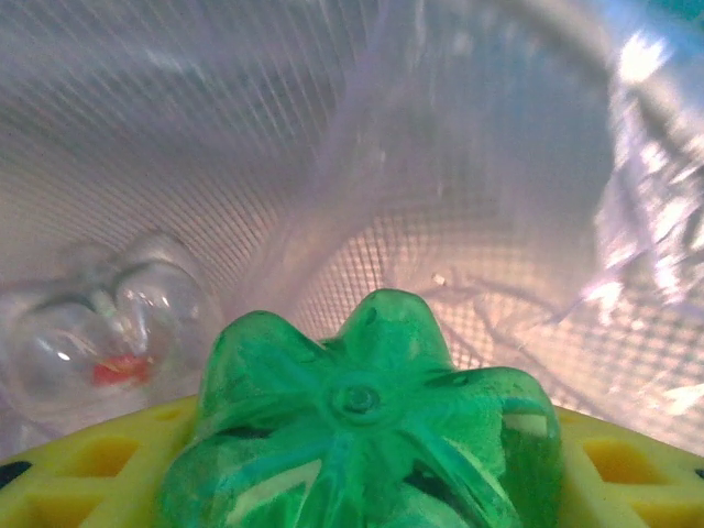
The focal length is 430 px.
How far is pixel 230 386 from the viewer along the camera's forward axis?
0.067 meters

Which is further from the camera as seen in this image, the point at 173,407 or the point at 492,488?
the point at 173,407

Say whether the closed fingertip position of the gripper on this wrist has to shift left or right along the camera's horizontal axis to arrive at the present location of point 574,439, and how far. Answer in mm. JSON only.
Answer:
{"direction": "right", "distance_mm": 36}

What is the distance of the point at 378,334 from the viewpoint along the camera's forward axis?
0.236ft

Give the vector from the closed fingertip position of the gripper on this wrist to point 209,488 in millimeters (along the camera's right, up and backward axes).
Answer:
(-19, 6, 39)

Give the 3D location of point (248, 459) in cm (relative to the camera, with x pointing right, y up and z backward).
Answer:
(-1.4, -2.6, -5.6)

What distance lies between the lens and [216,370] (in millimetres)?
70

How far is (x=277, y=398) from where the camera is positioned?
0.210ft

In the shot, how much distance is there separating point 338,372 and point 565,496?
0.126 ft

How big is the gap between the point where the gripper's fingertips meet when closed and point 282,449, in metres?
0.039

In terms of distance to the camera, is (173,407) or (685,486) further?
(173,407)

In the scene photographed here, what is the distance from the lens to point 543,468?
6.5 centimetres

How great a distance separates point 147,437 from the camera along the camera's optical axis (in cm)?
7.1

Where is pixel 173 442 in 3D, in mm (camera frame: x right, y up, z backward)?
(-30, -30, -71)

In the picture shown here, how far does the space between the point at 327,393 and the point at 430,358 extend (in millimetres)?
19

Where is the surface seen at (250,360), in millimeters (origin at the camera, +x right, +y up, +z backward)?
(-16, -16, -69)

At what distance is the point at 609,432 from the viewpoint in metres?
0.073

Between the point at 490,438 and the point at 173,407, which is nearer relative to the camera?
the point at 490,438

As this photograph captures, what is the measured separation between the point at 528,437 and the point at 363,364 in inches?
1.04

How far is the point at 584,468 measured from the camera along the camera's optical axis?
63 mm

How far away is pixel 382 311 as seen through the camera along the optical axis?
0.075 metres
